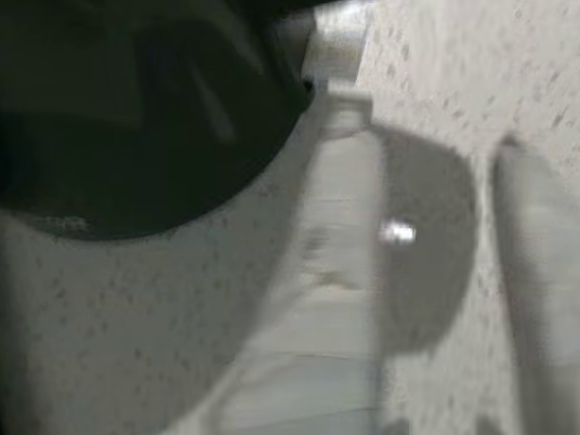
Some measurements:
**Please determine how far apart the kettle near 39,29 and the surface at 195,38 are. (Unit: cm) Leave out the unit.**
2.8

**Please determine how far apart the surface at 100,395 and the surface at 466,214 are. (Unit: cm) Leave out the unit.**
12.0

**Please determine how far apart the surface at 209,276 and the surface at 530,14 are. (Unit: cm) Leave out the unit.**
13.5

